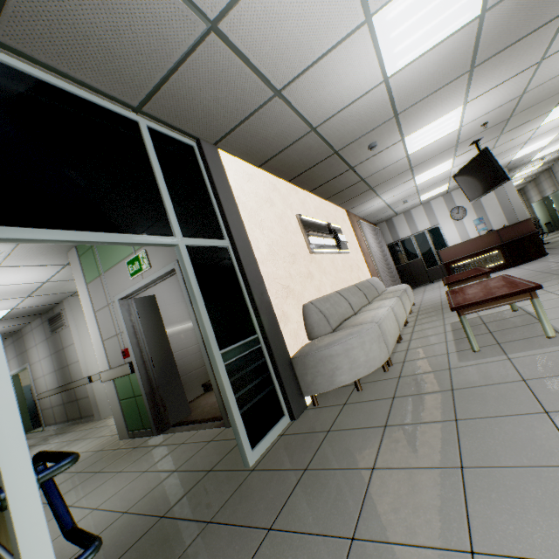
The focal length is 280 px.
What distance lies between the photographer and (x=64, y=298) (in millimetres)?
7371

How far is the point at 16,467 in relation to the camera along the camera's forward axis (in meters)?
0.61

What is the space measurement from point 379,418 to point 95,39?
3533mm

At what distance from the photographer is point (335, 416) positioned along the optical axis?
8.79 feet

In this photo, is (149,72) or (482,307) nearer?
(149,72)

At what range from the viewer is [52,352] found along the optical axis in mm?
8133

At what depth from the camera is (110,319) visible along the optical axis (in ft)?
14.6

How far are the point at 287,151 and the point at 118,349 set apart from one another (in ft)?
13.2

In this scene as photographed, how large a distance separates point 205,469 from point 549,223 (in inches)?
872

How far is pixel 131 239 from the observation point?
2117 mm

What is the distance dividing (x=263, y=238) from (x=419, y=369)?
2419mm

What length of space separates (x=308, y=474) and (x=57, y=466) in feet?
5.64

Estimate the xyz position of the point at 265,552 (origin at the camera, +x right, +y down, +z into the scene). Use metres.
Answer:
(-0.07, 1.40, 1.43)

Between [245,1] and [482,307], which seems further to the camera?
[482,307]

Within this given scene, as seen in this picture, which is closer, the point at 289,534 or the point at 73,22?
the point at 289,534

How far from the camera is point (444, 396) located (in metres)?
2.34

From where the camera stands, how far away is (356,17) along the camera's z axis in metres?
2.43

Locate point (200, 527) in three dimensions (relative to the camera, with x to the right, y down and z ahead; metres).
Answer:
(-0.51, 1.59, 1.80)

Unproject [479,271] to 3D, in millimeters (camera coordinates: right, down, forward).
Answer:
(3903, -162, 5441)

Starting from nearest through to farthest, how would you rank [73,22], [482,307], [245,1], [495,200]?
[73,22] < [245,1] < [482,307] < [495,200]

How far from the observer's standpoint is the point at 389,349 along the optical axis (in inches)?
137

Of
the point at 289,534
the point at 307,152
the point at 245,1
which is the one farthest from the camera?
the point at 307,152

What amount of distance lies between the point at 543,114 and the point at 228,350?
8758 millimetres
